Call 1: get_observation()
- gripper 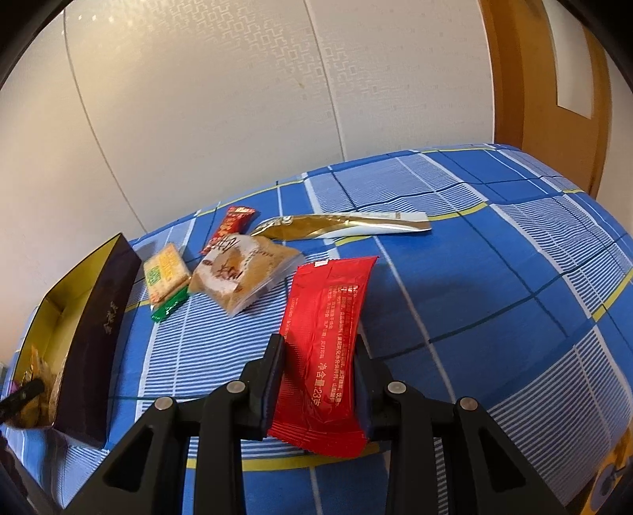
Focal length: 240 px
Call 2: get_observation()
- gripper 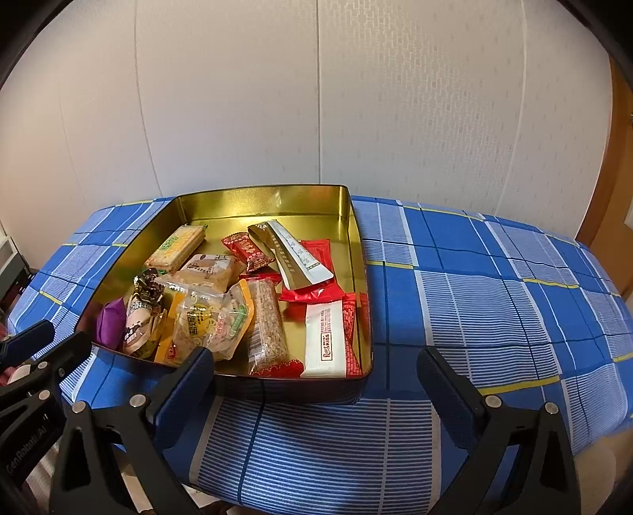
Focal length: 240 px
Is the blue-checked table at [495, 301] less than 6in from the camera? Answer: no
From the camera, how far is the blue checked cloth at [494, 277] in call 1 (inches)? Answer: The distance from the camera to the blue checked cloth at [494, 277] in call 1 is 6in.
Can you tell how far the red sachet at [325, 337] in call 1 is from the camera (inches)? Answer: The z-distance from the camera to the red sachet at [325, 337] in call 1 is 4in.
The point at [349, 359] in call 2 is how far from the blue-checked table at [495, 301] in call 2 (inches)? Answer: Measured point to point, the blue-checked table at [495, 301] in call 2 and the point at [349, 359] in call 2 are 8in apart.
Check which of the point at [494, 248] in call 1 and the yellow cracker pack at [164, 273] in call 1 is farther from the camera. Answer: Of the point at [494, 248] in call 1 and the yellow cracker pack at [164, 273] in call 1, the more distant from the viewpoint is the yellow cracker pack at [164, 273] in call 1.
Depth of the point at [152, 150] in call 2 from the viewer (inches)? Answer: The estimated depth of the point at [152, 150] in call 2 from the camera is 16in.
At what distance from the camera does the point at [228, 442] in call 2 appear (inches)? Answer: The distance from the camera to the point at [228, 442] in call 2 comes out to 6in.
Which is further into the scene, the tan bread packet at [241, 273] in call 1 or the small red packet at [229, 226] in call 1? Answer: For the tan bread packet at [241, 273] in call 1 versus the small red packet at [229, 226] in call 1, the deeper object is the small red packet.
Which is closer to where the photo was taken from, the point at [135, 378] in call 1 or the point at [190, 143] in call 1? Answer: Comparing how far the point at [135, 378] in call 1 and the point at [190, 143] in call 1 are from the camera, the nearer is the point at [135, 378] in call 1.
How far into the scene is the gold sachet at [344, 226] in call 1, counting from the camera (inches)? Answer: The distance from the camera to the gold sachet at [344, 226] in call 1 is 8in.
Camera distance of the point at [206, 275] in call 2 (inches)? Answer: The camera sees the point at [206, 275] in call 2 at a depth of 8in.
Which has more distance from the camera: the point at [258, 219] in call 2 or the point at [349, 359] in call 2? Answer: Between the point at [349, 359] in call 2 and the point at [258, 219] in call 2, the more distant from the lens is the point at [258, 219] in call 2.
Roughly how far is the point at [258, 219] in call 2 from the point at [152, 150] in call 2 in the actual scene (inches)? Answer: The point at [152, 150] in call 2 lies at a distance from the point at [258, 219] in call 2 of about 14in.
